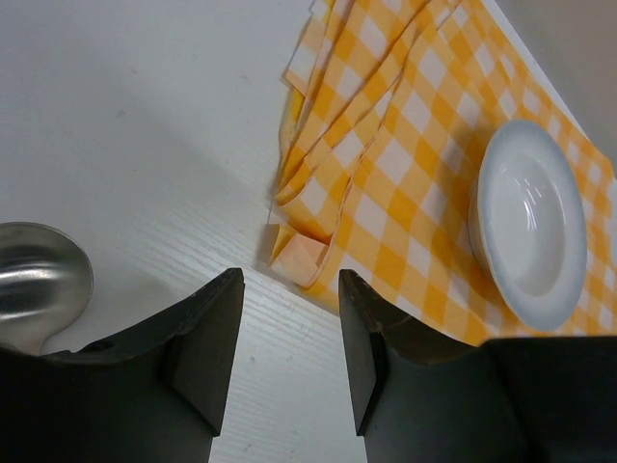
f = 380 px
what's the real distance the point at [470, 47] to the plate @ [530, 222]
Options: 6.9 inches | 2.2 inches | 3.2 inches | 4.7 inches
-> 6.9 inches
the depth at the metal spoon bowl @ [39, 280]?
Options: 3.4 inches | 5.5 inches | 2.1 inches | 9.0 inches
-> 5.5 inches
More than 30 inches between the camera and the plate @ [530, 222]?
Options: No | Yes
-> No
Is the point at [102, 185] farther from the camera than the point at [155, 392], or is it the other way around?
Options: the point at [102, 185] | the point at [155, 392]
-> the point at [102, 185]
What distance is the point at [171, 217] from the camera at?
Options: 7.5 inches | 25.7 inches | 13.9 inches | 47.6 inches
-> 7.5 inches
